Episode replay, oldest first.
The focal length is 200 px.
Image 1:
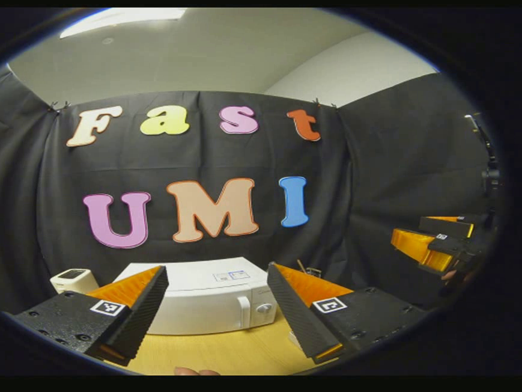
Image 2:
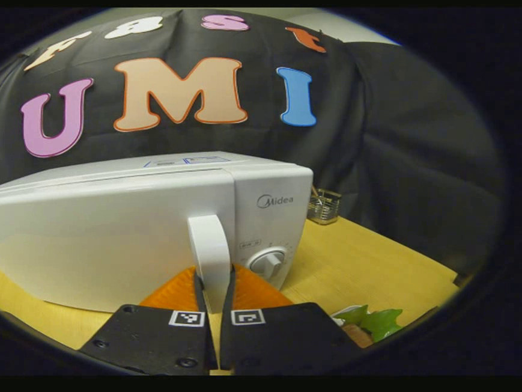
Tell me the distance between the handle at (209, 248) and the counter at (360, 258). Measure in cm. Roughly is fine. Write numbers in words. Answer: thirty-six centimetres
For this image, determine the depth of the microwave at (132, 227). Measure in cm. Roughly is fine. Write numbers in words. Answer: eleven centimetres
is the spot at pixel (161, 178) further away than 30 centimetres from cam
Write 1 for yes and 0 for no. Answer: 0
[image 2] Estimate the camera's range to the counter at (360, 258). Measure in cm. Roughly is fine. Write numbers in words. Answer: thirty-five centimetres
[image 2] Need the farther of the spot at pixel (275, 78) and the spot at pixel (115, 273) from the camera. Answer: the spot at pixel (275, 78)
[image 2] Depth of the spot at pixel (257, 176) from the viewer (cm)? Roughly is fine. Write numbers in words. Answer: fifteen centimetres
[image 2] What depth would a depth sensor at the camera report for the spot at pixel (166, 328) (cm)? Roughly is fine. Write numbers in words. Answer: five centimetres
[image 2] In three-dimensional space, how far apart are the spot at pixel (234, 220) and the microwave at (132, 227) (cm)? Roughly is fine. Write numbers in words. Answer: eight centimetres
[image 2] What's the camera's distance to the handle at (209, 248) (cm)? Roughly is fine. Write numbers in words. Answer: eleven centimetres
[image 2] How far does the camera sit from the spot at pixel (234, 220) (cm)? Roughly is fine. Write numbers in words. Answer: fifteen centimetres
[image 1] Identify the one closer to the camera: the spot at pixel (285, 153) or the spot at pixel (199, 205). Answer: the spot at pixel (199, 205)
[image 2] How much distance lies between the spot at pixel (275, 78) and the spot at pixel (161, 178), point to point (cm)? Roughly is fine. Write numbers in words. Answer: fifty-four centimetres
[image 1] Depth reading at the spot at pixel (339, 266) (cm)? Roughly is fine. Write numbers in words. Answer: seventy-five centimetres
